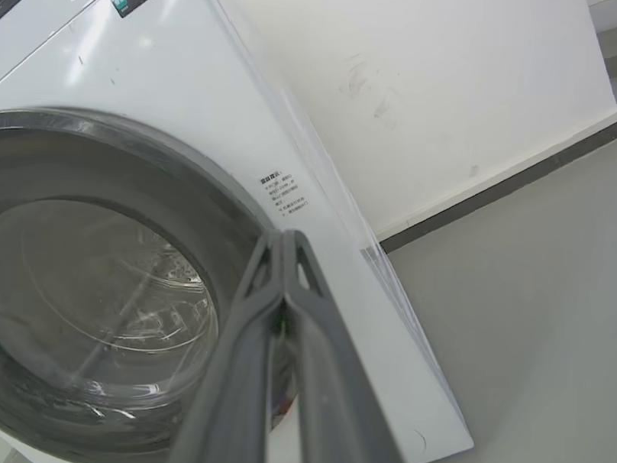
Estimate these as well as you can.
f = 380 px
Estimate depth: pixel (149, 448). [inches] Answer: ~19.0 inches
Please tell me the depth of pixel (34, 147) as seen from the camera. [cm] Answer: ~30.3 centimeters
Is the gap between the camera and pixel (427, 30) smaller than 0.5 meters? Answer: No
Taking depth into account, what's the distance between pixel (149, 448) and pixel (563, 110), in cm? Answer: ~110.7 centimeters
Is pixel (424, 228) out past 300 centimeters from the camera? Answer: No
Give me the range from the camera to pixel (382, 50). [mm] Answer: ~860 millimeters
